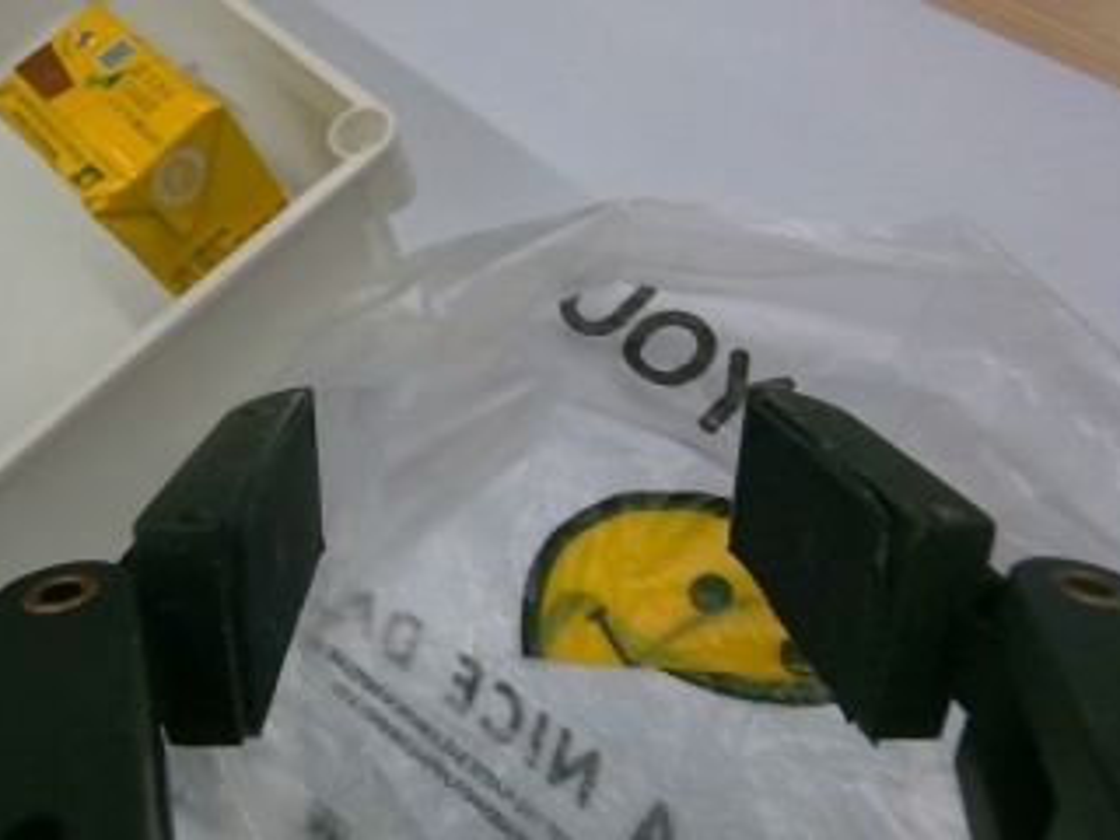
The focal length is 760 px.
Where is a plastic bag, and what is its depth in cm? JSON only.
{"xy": [540, 365], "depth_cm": 24.3}
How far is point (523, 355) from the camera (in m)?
0.244
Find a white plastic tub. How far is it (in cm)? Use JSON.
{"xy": [15, 383], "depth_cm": 29.7}
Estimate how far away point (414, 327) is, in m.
0.181
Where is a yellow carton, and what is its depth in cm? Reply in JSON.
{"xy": [134, 131], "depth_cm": 17.7}
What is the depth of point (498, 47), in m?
0.314
